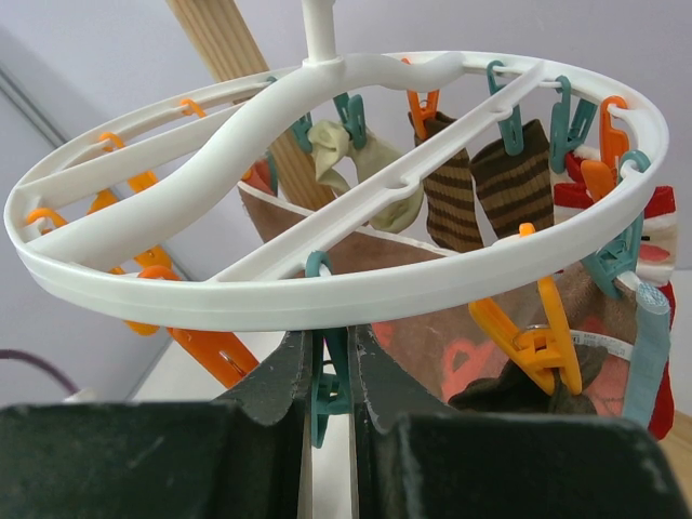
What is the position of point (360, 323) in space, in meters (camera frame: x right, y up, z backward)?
(0.004, -0.017, -0.117)

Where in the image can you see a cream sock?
[368,174]

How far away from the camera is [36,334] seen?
2.732 ft

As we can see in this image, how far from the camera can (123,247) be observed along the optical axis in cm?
14.3

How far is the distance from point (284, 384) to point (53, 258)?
3.64 inches

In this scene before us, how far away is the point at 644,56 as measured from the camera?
16.84 inches

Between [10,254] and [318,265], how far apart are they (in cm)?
91.9

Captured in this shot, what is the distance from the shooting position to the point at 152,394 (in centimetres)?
85.7

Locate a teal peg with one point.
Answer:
[332,381]

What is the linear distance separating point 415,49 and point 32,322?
33.81 inches

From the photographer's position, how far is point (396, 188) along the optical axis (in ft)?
0.525

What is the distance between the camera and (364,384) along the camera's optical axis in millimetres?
85

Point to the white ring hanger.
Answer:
(325, 285)

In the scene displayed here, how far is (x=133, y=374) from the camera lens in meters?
1.002

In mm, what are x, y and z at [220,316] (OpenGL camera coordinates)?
(-34, -14, -113)

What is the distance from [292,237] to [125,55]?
698 millimetres

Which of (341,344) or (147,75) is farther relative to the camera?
(147,75)

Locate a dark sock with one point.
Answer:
[519, 395]

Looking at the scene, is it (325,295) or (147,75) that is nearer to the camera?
(325,295)

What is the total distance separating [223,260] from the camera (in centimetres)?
101.4
